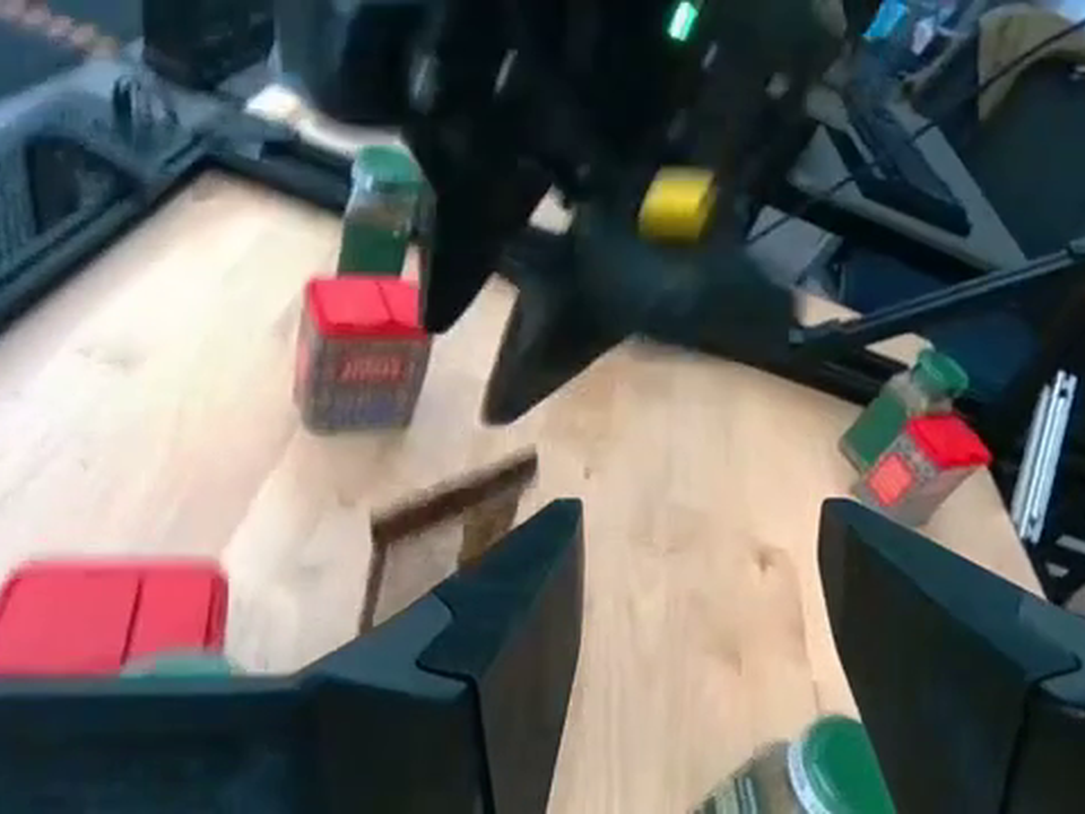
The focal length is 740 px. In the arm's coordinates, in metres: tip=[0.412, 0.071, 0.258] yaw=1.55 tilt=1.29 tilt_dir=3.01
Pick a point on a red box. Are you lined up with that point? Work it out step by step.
Red box: pixel (87, 613)
Spot straight below the gripper: below the picture
Error right in the picture ≈ -0.137 m
Error up in the picture ≈ 0.072 m
Picture right, in the arm's axes = (cos(yaw), sin(yaw)) = (cos(1.55), sin(1.55)) = (0.021, 1.000)
Picture up, in the arm's axes = (-sin(yaw), cos(yaw)) = (-1.000, 0.021)
Move = error right × picture right + error up × picture up = -0.137 × (0.021, 1.000) + 0.072 × (-1.000, 0.021) = (-0.075, -0.135) m
Goal = tip + move = (0.412, 0.071) + (-0.075, -0.135) = (0.337, -0.064) m
Length of the move = √((-0.075)² + (-0.135)²) = 0.154 m
Lined up (within 0.02 m)? 0.154 ≥ 0.02, so no
